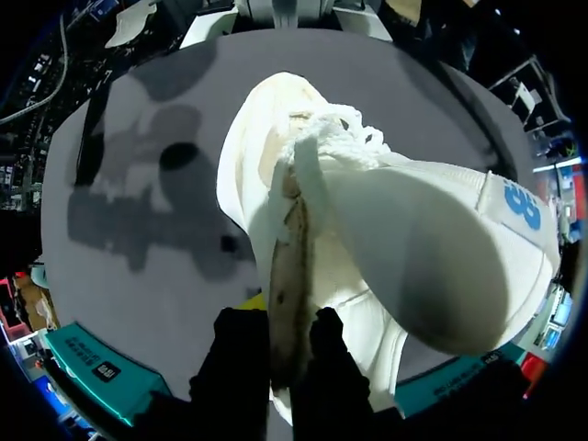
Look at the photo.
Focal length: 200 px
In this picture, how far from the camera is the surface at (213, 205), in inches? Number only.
8.3
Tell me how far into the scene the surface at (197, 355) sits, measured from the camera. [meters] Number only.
0.211
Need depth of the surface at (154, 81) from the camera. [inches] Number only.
8.4
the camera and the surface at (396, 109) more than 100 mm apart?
yes
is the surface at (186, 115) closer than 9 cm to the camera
no
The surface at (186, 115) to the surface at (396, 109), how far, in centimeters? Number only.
28.8
